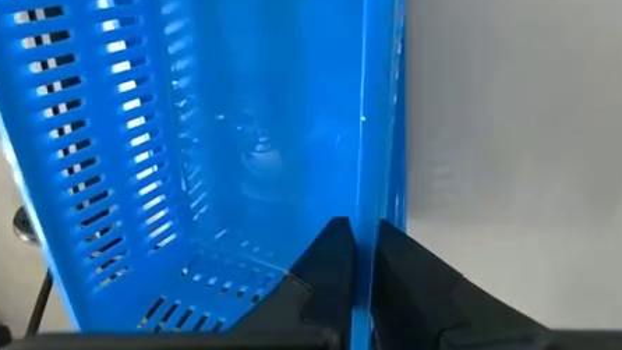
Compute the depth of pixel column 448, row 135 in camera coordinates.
0.20 metres.
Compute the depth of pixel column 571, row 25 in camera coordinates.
0.16 metres.
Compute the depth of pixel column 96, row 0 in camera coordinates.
0.18 metres.
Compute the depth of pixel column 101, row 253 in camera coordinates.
0.20 metres.
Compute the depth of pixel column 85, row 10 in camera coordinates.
0.18 metres.
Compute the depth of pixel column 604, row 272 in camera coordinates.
0.21 metres.
